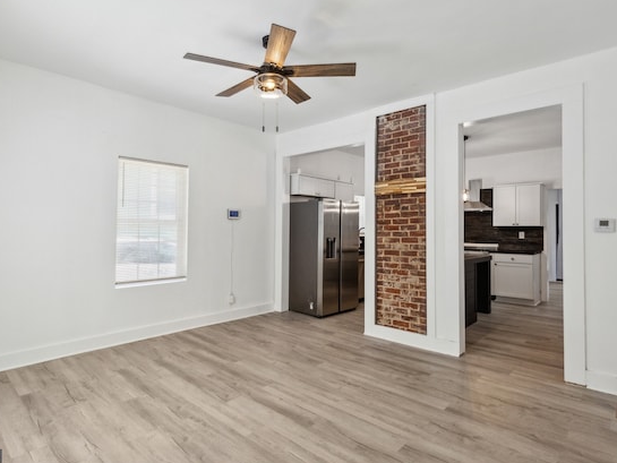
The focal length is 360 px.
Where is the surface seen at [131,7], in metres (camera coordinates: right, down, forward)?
(-1.23, -1.56, 2.42)

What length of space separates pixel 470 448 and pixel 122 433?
214cm

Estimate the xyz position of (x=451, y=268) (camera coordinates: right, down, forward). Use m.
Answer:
(1.48, 0.39, 3.80)

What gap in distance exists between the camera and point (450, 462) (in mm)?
2028

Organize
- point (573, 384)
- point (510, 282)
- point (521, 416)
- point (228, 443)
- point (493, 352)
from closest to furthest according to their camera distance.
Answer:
point (228, 443) < point (521, 416) < point (573, 384) < point (493, 352) < point (510, 282)

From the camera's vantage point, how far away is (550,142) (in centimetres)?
624

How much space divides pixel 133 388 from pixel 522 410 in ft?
9.77

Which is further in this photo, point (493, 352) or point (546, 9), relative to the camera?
point (493, 352)

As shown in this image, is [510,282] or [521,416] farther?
[510,282]

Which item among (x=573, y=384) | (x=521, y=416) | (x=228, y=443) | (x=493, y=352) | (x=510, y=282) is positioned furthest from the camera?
(x=510, y=282)

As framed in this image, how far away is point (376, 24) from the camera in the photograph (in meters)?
2.67

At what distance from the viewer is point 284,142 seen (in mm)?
5574

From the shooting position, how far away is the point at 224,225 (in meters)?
4.96

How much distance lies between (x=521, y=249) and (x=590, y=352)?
12.8ft

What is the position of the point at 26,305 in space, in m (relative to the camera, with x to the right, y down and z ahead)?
(-2.68, 0.70, 3.26)

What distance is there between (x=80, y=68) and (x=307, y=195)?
352 centimetres

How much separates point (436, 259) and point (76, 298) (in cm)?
381

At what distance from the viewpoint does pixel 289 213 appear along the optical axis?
5.71 metres

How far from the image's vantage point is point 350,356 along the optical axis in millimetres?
3698

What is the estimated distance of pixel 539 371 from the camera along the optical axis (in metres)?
3.39

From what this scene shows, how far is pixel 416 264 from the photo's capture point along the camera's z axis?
4056 mm

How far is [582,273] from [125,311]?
14.8ft

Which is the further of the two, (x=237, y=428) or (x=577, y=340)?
(x=577, y=340)
